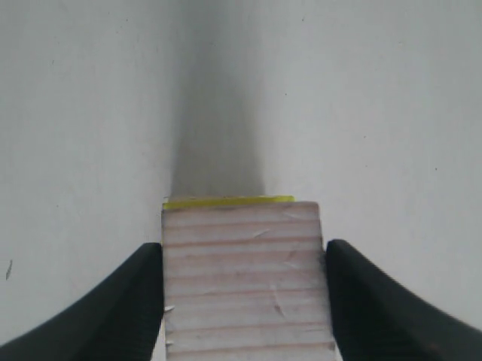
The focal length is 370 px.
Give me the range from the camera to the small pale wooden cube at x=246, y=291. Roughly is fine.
11 cm or so.
